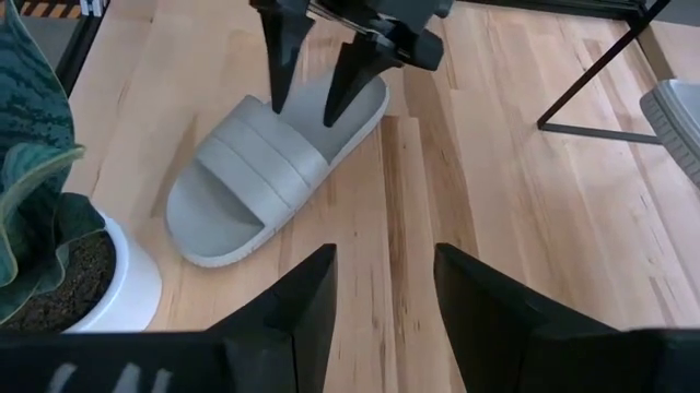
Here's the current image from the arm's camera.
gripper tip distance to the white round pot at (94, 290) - 7.9 inches
